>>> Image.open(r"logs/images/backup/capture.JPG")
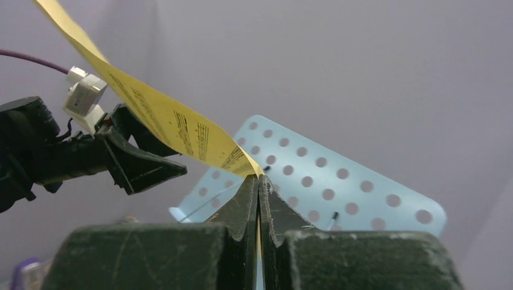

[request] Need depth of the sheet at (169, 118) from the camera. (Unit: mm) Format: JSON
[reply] {"value_mm": 168}
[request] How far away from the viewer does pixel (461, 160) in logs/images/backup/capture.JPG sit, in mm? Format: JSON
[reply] {"value_mm": 567}
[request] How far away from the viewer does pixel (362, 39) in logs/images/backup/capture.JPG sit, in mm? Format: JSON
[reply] {"value_mm": 622}
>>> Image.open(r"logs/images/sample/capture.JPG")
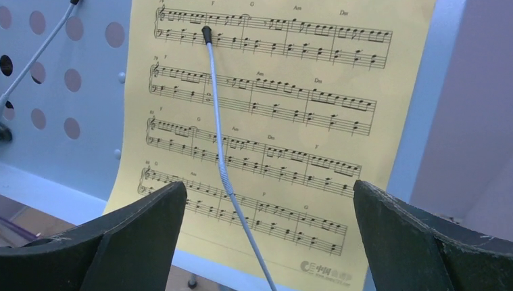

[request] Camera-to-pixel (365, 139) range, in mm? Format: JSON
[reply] {"value_mm": 197}
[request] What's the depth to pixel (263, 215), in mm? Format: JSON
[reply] {"value_mm": 221}
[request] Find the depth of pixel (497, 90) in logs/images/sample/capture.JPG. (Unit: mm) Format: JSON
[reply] {"value_mm": 513}
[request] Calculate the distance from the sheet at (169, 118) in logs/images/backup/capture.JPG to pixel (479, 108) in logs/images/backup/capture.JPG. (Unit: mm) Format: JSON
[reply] {"value_mm": 642}
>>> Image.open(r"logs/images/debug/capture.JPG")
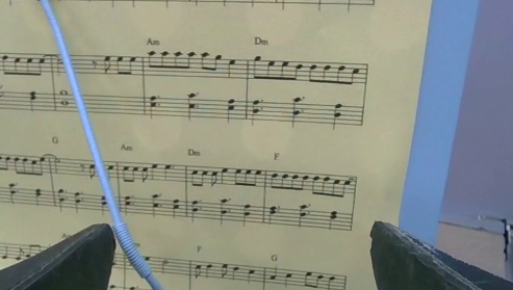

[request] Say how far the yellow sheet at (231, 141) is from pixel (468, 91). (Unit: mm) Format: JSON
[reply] {"value_mm": 538}
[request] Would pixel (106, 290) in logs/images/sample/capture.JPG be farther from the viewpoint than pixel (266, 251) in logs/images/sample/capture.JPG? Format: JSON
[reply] {"value": false}
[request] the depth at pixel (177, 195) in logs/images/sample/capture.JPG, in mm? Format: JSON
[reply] {"value_mm": 137}
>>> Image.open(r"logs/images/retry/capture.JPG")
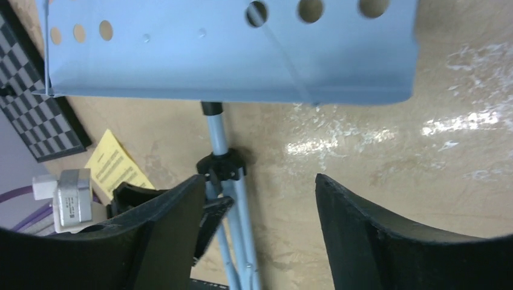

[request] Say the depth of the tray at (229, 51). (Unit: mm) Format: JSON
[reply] {"value_mm": 245}
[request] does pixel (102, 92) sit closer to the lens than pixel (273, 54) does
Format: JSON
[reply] {"value": false}
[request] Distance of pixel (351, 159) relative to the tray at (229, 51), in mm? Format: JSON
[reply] {"value_mm": 168}
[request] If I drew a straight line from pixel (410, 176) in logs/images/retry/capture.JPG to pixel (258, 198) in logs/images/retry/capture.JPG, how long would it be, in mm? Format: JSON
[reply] {"value_mm": 202}
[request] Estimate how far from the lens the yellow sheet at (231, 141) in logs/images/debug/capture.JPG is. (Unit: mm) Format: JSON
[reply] {"value_mm": 173}
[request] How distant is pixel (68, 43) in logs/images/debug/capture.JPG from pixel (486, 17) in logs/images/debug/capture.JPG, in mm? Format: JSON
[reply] {"value_mm": 518}
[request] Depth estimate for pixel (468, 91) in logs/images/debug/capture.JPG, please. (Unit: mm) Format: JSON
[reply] {"value_mm": 619}
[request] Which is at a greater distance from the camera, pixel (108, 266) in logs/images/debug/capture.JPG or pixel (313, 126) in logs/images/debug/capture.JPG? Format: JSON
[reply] {"value": "pixel (313, 126) in logs/images/debug/capture.JPG"}
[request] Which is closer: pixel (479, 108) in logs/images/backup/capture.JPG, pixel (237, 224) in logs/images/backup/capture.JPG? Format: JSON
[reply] {"value": "pixel (237, 224) in logs/images/backup/capture.JPG"}
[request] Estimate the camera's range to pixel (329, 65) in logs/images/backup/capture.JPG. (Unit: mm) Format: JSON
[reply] {"value_mm": 658}
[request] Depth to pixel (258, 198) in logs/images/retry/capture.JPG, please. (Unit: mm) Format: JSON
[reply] {"value_mm": 385}
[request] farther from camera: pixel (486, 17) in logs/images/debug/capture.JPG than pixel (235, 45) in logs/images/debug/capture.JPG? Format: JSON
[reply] {"value": true}
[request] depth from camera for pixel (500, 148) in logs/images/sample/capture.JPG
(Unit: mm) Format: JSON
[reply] {"value_mm": 571}
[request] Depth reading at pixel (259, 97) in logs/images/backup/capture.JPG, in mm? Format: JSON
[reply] {"value_mm": 742}
